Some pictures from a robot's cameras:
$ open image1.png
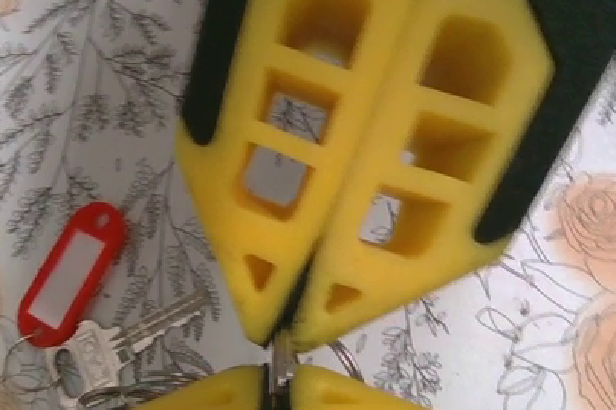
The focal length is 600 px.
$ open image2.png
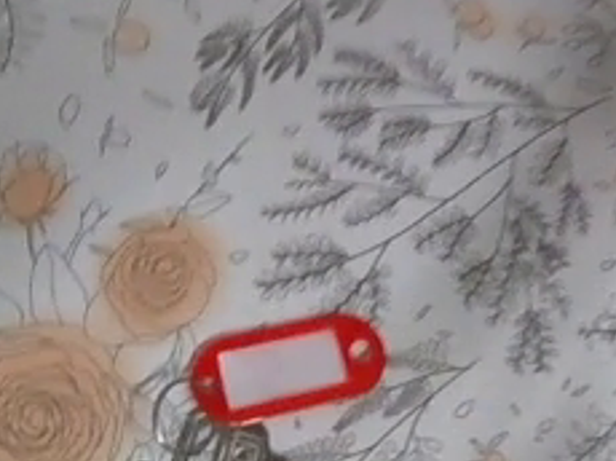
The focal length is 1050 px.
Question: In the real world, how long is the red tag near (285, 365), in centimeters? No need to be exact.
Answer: About 5 centimeters.

